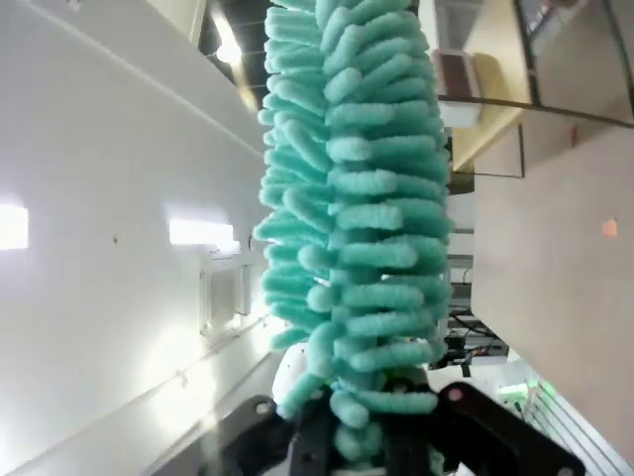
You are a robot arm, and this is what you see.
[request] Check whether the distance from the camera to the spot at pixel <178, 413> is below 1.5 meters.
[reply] no
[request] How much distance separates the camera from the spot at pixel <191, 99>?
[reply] approx. 2.51 meters
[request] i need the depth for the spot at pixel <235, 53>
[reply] approx. 4.11 meters
